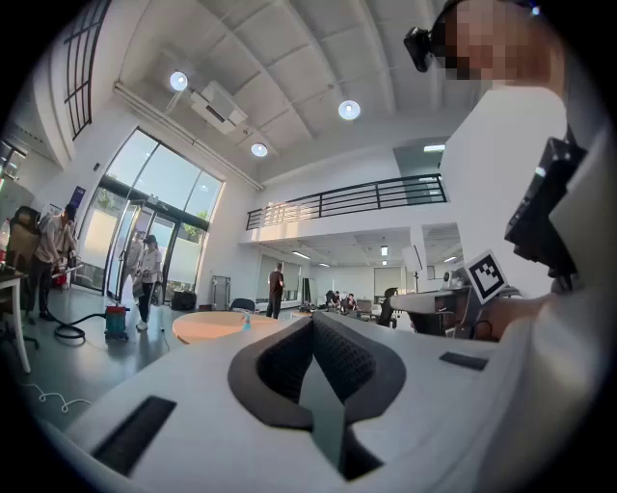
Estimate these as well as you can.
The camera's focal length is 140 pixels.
Given the spot at (257, 291) and the spot at (277, 210), return the one closer to the camera. Return JSON.
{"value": "spot at (277, 210)"}
Given the spot at (263, 209) and the spot at (345, 239), return the one closer to the camera. Return JSON.
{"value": "spot at (345, 239)"}
Given the spot at (308, 175) and the spot at (327, 221), return the one closer to the camera. Return JSON.
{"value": "spot at (327, 221)"}
Is it more than 200 centimetres from the camera to the spot at (326, 119)? Return JSON.
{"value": true}
